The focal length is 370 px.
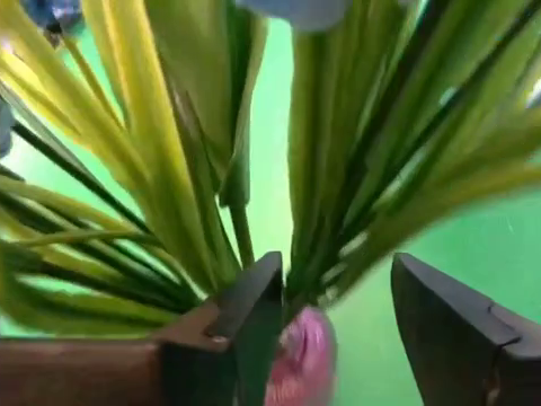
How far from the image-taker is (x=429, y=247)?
296mm

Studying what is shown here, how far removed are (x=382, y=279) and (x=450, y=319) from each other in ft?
0.75

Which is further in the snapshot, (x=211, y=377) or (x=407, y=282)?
(x=407, y=282)

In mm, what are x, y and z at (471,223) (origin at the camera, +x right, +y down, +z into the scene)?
(175, 18, 305)

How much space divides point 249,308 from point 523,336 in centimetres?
4.8

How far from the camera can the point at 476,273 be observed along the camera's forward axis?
0.28m

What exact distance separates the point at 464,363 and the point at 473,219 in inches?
11.26

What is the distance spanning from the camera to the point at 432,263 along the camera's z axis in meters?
0.29

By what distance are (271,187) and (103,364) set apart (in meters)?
0.30

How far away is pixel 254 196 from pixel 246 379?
27.0cm

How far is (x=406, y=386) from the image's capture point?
24.3 centimetres

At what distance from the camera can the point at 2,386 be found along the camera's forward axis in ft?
0.13

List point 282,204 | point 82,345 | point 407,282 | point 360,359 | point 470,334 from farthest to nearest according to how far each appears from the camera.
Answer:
point 282,204 > point 360,359 > point 407,282 > point 470,334 > point 82,345

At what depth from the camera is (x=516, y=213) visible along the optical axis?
0.30 metres

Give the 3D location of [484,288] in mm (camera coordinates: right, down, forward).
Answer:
(167, 67, 273)

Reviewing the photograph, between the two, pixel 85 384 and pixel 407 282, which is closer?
pixel 85 384

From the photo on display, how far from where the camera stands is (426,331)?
7.5 cm

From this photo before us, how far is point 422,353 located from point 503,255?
0.26m

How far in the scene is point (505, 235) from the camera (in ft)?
0.97

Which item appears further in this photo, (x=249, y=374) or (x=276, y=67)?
(x=276, y=67)

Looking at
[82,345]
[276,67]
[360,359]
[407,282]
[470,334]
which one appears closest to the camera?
[82,345]

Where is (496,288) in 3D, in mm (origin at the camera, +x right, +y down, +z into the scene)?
(177, 67, 273)

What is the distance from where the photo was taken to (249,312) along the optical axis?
70 mm
